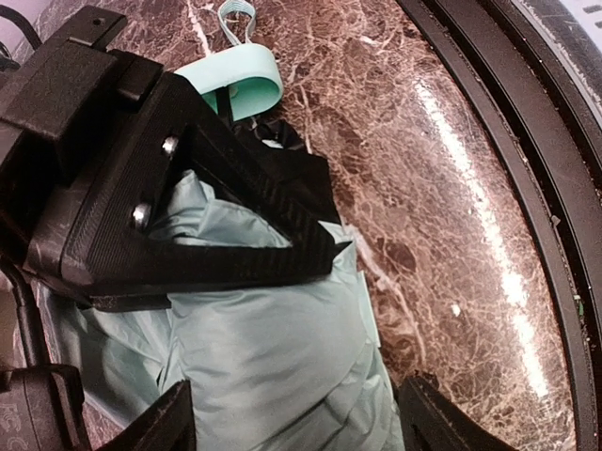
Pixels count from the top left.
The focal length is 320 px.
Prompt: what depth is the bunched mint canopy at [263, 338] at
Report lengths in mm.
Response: 92

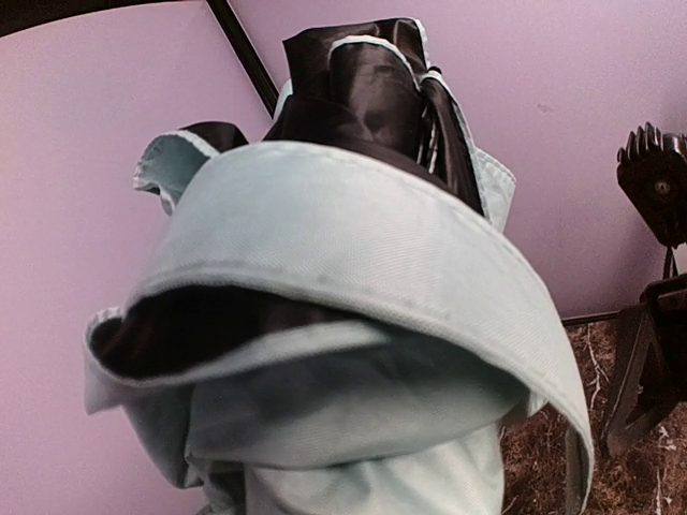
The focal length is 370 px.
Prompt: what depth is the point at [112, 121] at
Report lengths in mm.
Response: 504

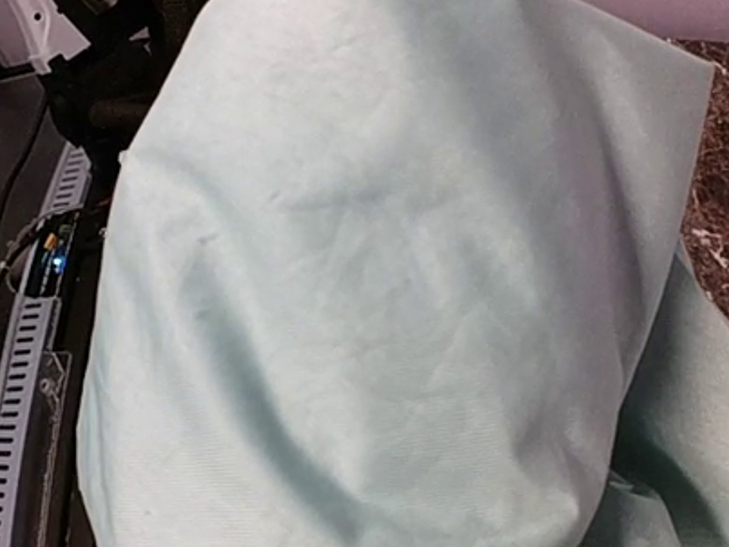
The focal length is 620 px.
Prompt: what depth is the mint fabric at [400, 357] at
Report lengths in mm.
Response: 55

